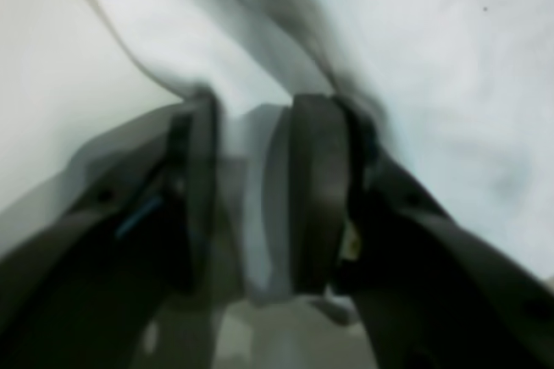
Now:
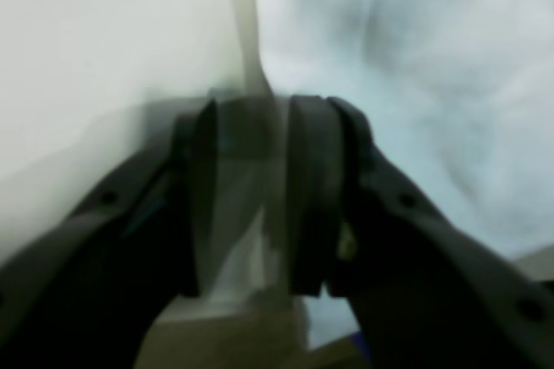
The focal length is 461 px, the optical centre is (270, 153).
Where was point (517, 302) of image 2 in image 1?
on the gripper
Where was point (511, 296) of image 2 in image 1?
on the gripper
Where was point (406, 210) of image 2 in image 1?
on the gripper
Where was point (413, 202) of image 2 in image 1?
on the gripper
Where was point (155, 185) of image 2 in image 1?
on the gripper
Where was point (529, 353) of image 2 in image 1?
on the gripper
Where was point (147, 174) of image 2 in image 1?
on the gripper
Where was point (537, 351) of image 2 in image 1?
on the gripper
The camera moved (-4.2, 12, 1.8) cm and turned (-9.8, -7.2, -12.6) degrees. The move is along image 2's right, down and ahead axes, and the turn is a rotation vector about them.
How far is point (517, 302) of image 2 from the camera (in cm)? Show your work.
Match in image 1: it moves with the camera, so can't triangulate
Depth ≈ 6.2 cm
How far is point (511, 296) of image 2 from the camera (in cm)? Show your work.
Match in image 1: it moves with the camera, so can't triangulate
Depth ≈ 6.3 cm
